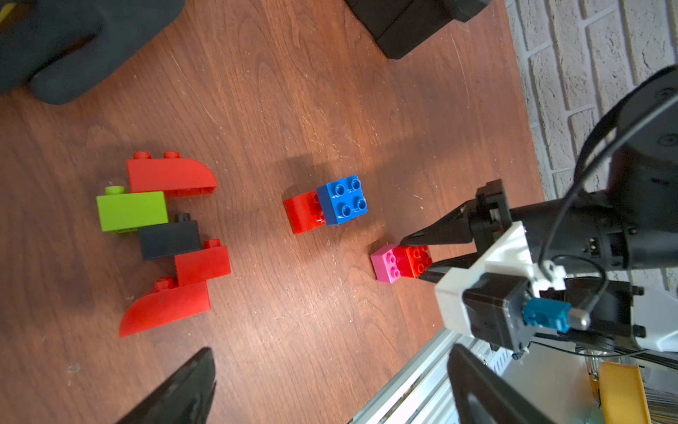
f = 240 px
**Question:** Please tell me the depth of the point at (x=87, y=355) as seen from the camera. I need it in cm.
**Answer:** 14.9

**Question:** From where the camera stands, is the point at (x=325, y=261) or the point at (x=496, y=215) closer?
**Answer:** point at (x=496, y=215)

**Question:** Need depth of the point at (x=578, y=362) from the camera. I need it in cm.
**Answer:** 59.3

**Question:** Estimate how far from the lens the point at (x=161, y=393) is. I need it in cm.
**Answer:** 6.9

